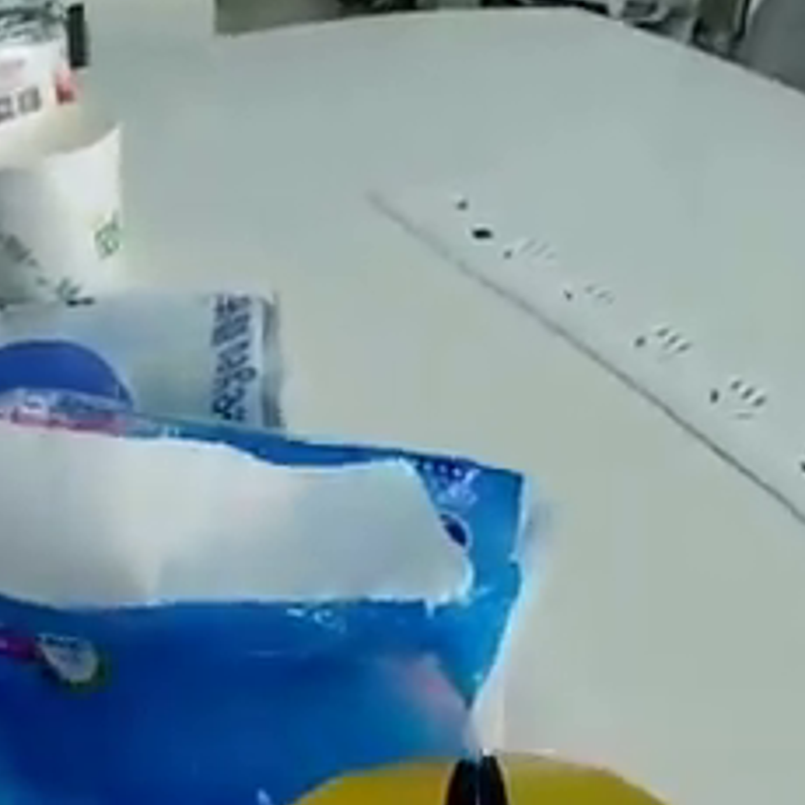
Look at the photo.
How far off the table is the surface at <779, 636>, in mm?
0
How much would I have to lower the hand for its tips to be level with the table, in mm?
56
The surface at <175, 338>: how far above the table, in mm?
17
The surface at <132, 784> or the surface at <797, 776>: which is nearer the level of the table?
surface at <797, 776>
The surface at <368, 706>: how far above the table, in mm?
60
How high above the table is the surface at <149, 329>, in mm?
18
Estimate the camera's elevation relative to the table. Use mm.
181
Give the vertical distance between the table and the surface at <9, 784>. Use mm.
30
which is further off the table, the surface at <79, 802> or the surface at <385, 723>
surface at <385, 723>
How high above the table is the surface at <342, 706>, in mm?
59
